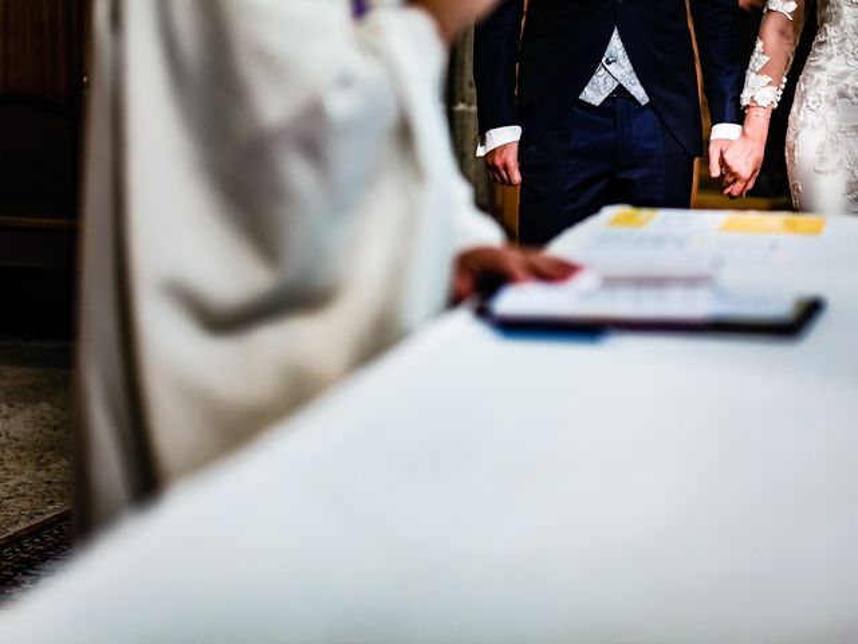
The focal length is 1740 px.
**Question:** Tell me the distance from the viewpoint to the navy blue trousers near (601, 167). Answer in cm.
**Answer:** Around 394.9 cm.

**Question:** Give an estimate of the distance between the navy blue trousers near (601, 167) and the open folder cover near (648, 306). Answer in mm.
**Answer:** Roughly 1776 mm.

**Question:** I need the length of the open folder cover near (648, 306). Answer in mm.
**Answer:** close to 424 mm

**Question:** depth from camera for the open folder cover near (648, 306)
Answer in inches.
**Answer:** About 86.9 in from the camera.

